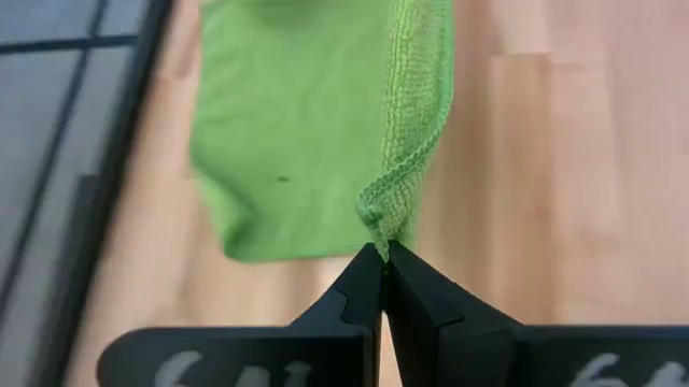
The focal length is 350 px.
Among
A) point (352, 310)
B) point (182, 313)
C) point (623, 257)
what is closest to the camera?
point (352, 310)

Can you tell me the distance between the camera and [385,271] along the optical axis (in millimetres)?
88

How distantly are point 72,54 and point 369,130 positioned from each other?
205.0 cm

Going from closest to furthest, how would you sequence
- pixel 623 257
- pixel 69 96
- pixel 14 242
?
pixel 623 257 → pixel 14 242 → pixel 69 96

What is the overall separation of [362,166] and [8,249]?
190.3cm

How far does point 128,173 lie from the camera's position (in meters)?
0.357

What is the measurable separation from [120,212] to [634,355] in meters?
0.405

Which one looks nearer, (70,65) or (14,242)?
(14,242)

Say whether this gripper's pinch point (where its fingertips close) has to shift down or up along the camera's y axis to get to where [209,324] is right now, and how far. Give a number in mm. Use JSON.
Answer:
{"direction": "down", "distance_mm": 89}

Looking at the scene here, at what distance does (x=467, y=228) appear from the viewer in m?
0.266

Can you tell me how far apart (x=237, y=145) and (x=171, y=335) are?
1.044ft

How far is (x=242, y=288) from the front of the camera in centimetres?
29.7

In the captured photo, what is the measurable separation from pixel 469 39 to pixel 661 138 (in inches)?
6.43

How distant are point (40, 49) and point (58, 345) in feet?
7.014

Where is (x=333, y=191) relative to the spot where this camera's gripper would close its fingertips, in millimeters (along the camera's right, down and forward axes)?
(-23, -23, 190)

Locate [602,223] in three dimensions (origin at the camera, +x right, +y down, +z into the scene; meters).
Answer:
(0.181, 0.018, 0.245)

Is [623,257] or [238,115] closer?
[623,257]

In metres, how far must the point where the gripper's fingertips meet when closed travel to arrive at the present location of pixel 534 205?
0.197

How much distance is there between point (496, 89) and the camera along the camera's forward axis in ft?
0.945

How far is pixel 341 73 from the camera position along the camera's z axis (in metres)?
0.327

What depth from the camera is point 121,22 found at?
166.9 cm

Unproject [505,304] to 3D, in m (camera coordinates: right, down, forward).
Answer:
(0.112, 0.077, 0.247)

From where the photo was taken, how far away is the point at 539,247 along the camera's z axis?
25.1 centimetres

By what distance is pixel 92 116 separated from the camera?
5.101 feet

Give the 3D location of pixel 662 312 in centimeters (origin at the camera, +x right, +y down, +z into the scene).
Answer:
(20.4, 7.5, 22.4)

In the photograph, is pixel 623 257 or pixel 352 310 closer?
pixel 352 310

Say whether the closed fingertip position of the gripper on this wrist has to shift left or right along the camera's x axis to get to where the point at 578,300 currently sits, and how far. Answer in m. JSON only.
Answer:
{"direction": "right", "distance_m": 0.148}
